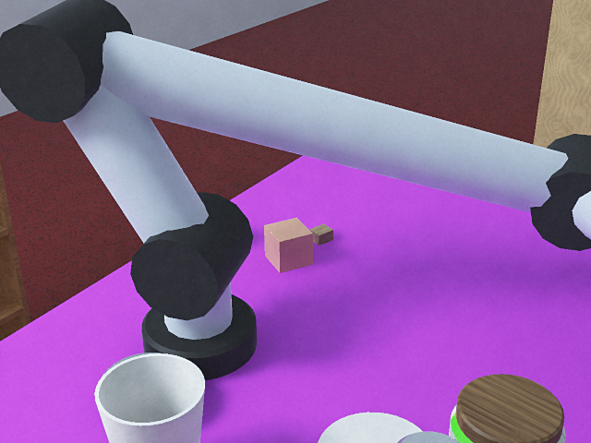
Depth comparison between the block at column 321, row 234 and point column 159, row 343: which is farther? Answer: The block at column 321, row 234, it's more distant.
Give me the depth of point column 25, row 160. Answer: About 281.6 centimeters.
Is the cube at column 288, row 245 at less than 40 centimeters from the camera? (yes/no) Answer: No
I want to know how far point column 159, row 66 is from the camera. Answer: Estimated at 75.7 centimeters.
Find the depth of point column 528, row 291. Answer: Depth: 97.3 centimeters.
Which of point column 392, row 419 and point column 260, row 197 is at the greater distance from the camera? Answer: It would be point column 260, row 197.
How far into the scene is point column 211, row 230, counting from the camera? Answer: Estimated at 80.3 centimeters.
